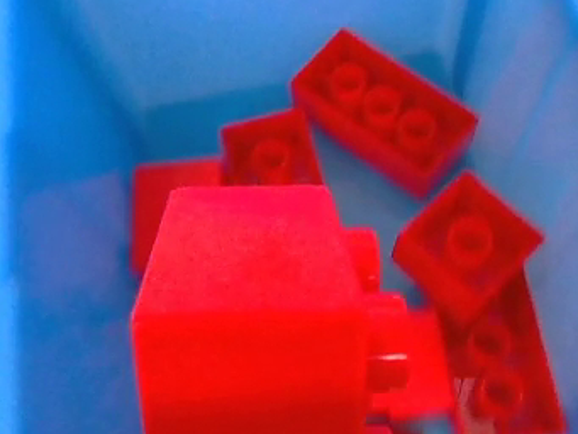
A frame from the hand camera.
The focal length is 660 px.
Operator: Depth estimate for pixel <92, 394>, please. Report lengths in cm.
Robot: 16.9 cm
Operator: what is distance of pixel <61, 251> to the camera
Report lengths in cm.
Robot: 17.0 cm
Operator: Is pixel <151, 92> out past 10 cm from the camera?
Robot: yep
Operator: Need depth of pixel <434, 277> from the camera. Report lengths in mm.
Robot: 202 mm
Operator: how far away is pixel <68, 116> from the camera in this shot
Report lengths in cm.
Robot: 19.5 cm
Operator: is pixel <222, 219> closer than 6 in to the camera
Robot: yep
